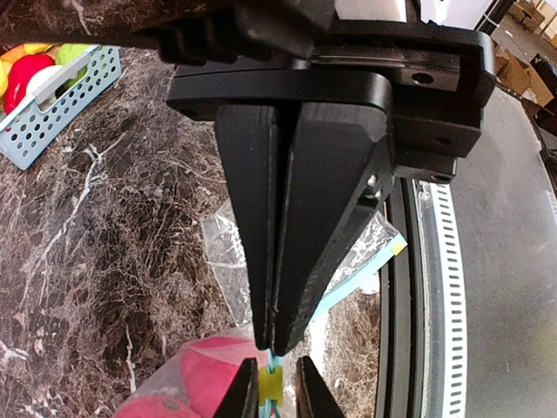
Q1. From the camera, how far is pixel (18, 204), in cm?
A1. About 25.5 centimeters

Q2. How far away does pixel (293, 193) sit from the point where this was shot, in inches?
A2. About 3.0 inches

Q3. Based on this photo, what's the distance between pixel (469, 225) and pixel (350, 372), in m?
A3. About 0.263 meters

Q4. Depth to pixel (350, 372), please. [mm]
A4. About 249 millimeters

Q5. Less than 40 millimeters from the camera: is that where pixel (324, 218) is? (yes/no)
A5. No

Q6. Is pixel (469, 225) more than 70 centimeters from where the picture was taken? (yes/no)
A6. No

